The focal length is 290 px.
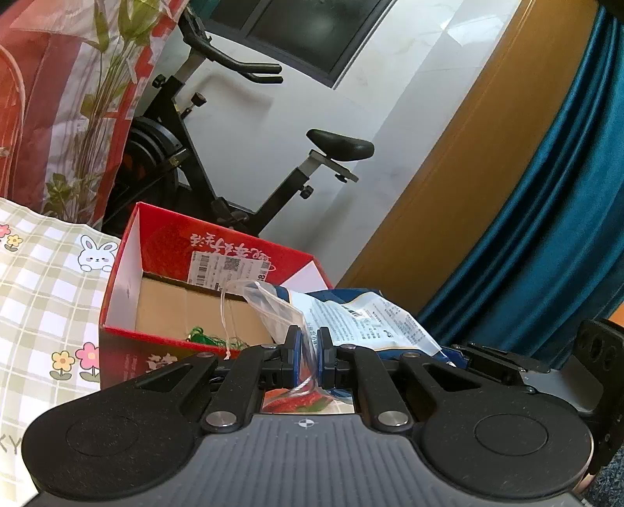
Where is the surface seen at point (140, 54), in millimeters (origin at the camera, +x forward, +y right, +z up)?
(542, -454, 572)

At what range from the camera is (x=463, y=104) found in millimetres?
664

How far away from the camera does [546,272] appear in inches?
23.21

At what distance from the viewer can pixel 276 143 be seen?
119.8cm

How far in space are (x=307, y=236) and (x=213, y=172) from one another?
0.55 m

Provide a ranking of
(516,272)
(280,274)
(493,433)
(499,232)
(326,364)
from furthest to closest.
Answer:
(499,232), (516,272), (280,274), (326,364), (493,433)

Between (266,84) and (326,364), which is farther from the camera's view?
(266,84)

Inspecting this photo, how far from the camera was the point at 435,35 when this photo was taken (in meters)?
0.95

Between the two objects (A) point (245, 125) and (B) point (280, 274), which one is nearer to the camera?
(B) point (280, 274)

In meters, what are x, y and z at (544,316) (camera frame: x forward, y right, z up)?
(0.558, 0.612, -0.135)

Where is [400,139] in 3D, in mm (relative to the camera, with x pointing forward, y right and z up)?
(1003, 357, 476)

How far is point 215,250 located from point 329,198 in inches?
39.82

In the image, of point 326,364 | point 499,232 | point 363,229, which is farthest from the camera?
point 363,229

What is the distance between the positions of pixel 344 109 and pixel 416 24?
588 mm

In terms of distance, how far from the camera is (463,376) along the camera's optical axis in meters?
0.08

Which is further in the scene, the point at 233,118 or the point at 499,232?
the point at 233,118

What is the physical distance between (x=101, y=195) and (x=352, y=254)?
2.930 ft

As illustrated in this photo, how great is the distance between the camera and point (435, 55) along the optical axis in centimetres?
93.0

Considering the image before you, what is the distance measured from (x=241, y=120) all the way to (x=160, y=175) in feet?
1.44

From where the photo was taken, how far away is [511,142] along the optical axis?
66.3cm

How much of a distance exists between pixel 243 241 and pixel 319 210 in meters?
0.99

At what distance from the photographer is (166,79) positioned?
801 millimetres

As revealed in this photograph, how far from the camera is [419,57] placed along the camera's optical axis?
102.1cm
